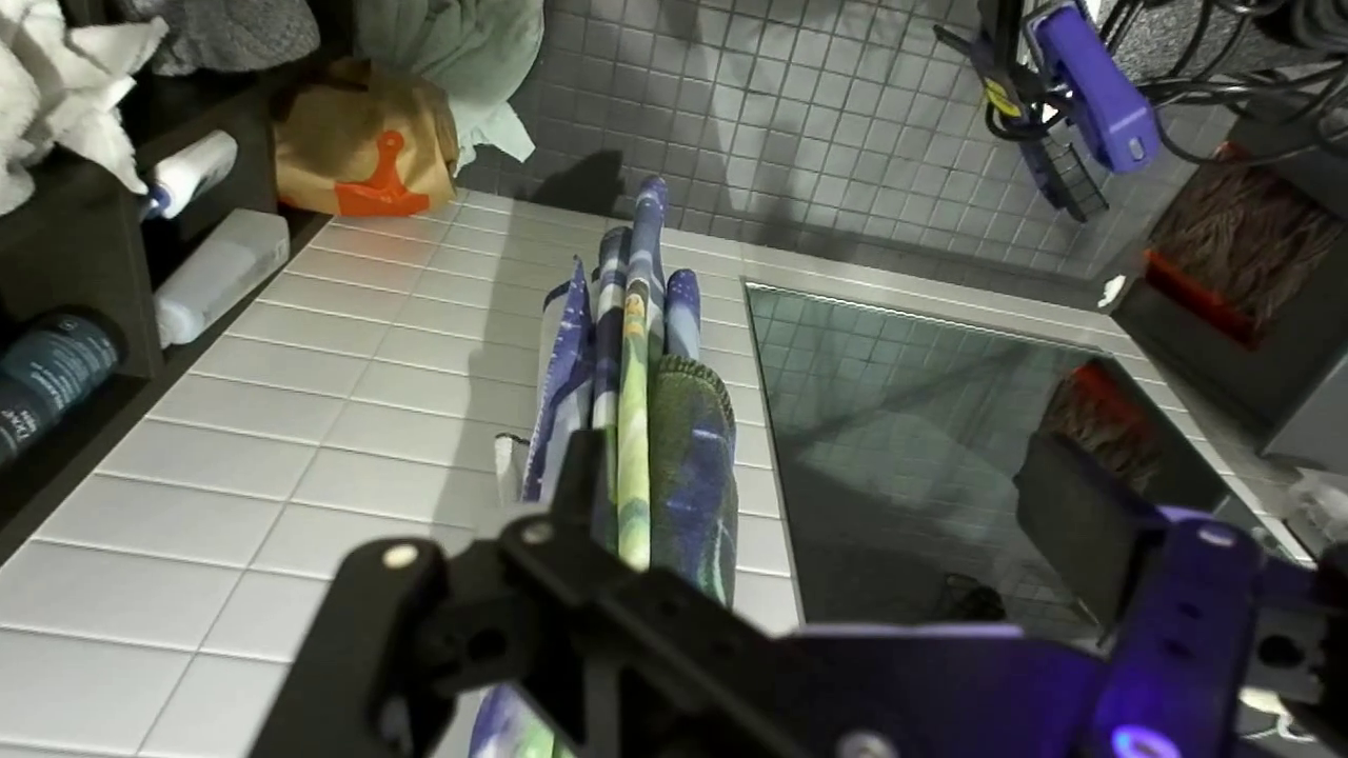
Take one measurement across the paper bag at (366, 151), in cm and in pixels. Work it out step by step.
Actual size ≈ 20.7 cm
Endpoints: (366, 63), (366, 215)
Size in the image = 215 - 63 = 152 px
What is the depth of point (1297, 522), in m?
0.977
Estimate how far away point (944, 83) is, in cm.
121.6
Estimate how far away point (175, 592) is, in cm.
56.6
